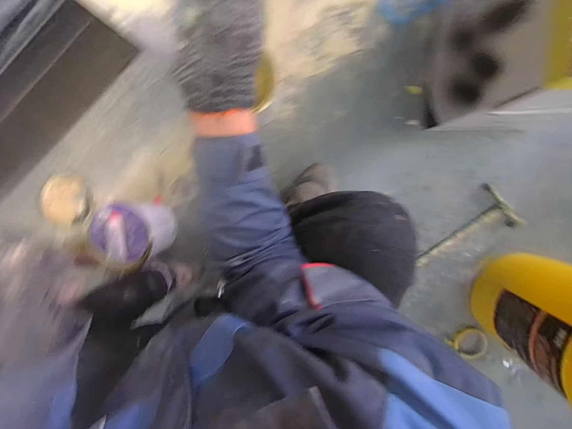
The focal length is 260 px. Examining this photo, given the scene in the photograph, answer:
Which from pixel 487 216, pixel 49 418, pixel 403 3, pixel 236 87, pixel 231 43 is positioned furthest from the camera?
pixel 487 216

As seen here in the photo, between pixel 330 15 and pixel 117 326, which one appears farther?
pixel 330 15

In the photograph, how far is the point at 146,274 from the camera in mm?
619

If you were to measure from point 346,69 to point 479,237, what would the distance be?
1.897 feet

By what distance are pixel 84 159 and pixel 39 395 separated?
69.2cm

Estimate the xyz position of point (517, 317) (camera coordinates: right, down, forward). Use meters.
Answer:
(0.505, 0.223, 0.572)

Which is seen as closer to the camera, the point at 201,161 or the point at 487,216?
the point at 201,161

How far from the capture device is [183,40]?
21.9 cm

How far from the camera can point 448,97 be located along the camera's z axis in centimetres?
59.8

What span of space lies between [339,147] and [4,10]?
24.37 inches

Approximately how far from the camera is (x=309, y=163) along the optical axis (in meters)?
0.721

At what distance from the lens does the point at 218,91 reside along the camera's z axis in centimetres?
22.2

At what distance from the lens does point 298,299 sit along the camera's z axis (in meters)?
0.232

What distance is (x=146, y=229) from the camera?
24.85 inches

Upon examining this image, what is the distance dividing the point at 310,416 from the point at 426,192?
2.328 feet

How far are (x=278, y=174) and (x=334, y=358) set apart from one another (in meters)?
0.591

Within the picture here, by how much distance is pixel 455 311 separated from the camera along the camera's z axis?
757mm

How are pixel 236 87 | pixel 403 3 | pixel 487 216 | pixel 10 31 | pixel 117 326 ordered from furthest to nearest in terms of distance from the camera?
pixel 487 216
pixel 403 3
pixel 117 326
pixel 10 31
pixel 236 87

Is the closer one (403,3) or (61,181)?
(403,3)

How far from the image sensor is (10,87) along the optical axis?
0.375 meters

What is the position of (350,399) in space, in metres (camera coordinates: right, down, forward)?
(0.038, 0.110, 0.156)

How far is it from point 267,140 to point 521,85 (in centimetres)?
51.6

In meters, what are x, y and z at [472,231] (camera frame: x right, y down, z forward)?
(0.506, 0.047, 0.713)
